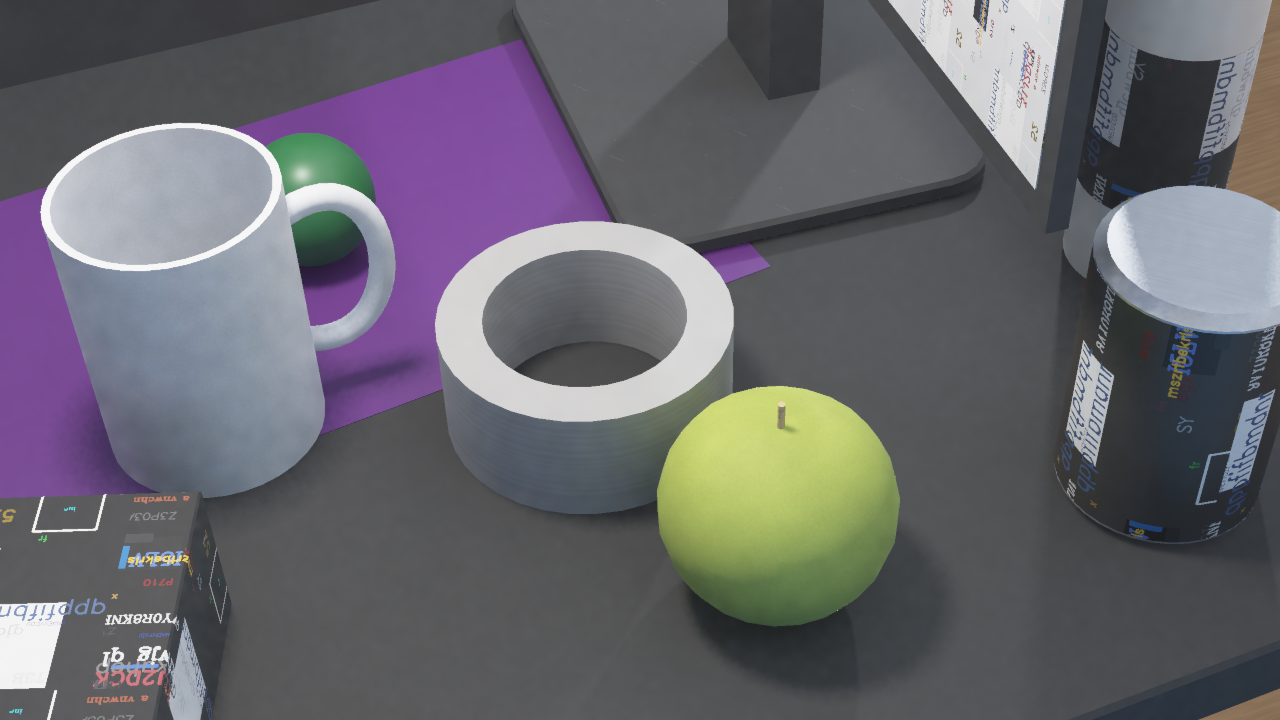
Identify the one closer to the camera: the can @ [1175, 366] or the surface at [1083, 252].
=> Comparing the can @ [1175, 366] and the surface at [1083, 252], the smaller distance from the camera belongs to the can @ [1175, 366].
how far away is the surface at [224, 215] from the camera in this shot
=> The surface at [224, 215] is at a depth of 70.3 cm.
How far off is the mug @ [206, 322] from whoever took this picture?
=> The mug @ [206, 322] is at a depth of 64.0 cm.
Which object, the surface at [192, 115] or the surface at [210, 609], has more distance to the camera?
=> Between the surface at [210, 609] and the surface at [192, 115], the one that lies farther from the camera is the surface at [192, 115].
Please give distance of the can @ [1175, 366] from the surface at [740, 381].
=> The distance of the can @ [1175, 366] from the surface at [740, 381] is about 18.5 cm.
Camera-to-surface at [183, 429] range?
=> The surface at [183, 429] has a depth from the camera of 67.1 cm.
What's nearer the camera in this picture, the surface at [1269, 328] or the surface at [740, 381]?
=> Of the surface at [1269, 328] and the surface at [740, 381], the lower depth value goes to the surface at [1269, 328].
